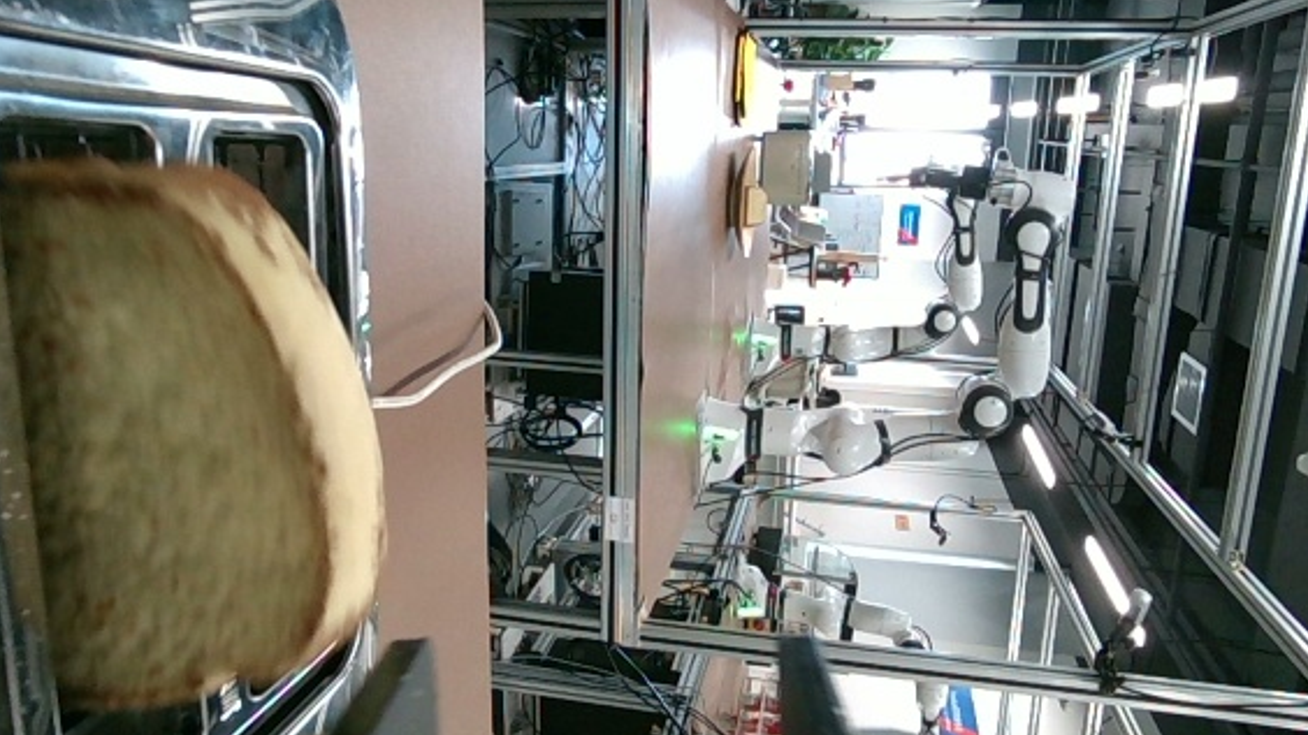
How long is the slice from one end to the other? Answer in a sentence.
Answer: In the real world, the longest dimension of the slice is about 0.095 m.
Find the depth of the slice. Answer in a sentence.
Answer: The photo places the slice at a depth of 0.154 m.
